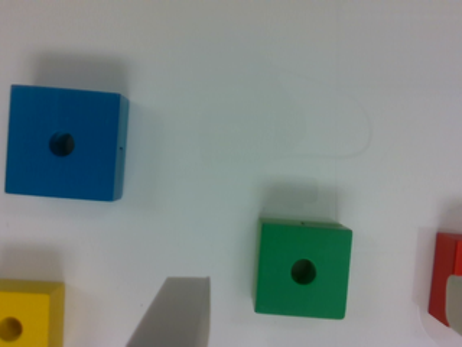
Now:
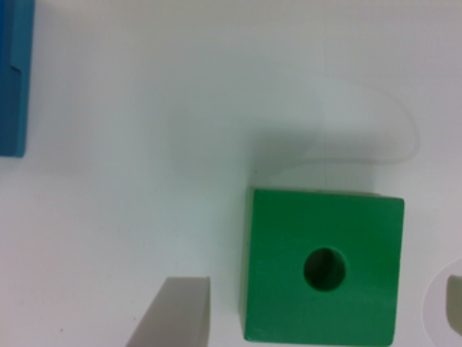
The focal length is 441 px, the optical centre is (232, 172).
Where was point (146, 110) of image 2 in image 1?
[195, 169]
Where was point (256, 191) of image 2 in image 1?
[263, 224]
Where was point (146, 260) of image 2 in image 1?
[194, 263]
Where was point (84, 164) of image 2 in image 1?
[157, 202]
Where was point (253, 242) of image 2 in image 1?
[261, 254]
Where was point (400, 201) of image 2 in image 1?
[350, 231]
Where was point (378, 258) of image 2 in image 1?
[336, 265]
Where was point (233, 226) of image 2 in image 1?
[248, 242]
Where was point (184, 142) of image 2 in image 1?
[218, 189]
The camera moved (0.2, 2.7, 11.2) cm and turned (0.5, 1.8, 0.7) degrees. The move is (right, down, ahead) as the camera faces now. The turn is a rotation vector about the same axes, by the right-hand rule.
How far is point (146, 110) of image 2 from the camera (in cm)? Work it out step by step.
In image 1: (195, 169)
Lens distortion: small
Without the rotation = (195, 169) rotated by (-0.5, -1.8, -0.7) degrees = (181, 173)
Disparity in y = 173 - 110 = 63 px
Pixels from centre = 173 - 172 = 1 px
Depth = (focal length * move down - pixels from centre * move ahead) / disparity = (441 * 2.7 - 1 * 11.2) / 63 = (1190.7 - 11.2) / 63 = 1179.5 / 63 = 18.7 cm
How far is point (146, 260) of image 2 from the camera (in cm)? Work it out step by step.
In image 1: (194, 263)
Lens distortion: small
Without the rotation = (194, 263) rotated by (-0.5, -1.8, -0.7) degrees = (181, 268)
Disparity in x = 181 - 146 = 35 px
Pixels from centre = 181 - 232 = -51 px
Depth = (focal length * move right - pixels from centre * move ahead) / disparity = (441 * 0.2 - (-51) * 11.2) / 35 = (88.2 - (-571.2)) / 35 = 659.4 / 35 = 18.8 cm
